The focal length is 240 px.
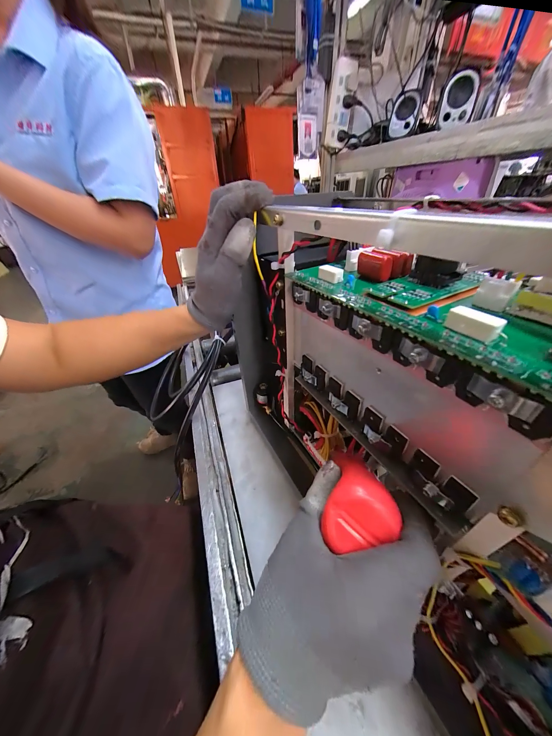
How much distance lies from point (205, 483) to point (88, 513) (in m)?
0.21

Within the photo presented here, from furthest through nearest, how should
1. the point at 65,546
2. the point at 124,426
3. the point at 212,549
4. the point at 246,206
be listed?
the point at 124,426 > the point at 65,546 > the point at 212,549 > the point at 246,206

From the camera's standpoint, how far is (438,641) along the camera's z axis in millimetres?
161

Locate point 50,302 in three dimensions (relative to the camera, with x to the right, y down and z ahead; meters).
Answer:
(-0.480, -0.139, 0.509)

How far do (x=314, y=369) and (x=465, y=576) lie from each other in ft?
0.71

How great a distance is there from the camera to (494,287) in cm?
13.6

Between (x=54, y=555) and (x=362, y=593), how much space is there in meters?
0.38

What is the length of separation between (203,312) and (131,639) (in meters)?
0.42

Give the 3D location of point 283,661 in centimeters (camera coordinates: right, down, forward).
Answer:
(0.4, 14.9, 12.1)

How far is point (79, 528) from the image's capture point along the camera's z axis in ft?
1.12

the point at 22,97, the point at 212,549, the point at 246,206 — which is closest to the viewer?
the point at 246,206

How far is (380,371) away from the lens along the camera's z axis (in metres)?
0.17

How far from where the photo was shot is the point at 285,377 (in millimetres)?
302

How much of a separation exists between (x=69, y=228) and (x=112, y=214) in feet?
0.26

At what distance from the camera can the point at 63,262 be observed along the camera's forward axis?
1.518ft

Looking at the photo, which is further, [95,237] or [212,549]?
[95,237]

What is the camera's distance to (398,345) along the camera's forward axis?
146 mm

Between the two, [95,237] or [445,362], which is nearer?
[445,362]

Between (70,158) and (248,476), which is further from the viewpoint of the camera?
(70,158)

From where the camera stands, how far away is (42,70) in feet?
1.17

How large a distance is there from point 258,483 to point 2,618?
273 millimetres

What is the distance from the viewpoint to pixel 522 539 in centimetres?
14.3

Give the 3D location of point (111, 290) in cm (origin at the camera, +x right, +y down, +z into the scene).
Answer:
(-35.0, -16.6, 50.9)
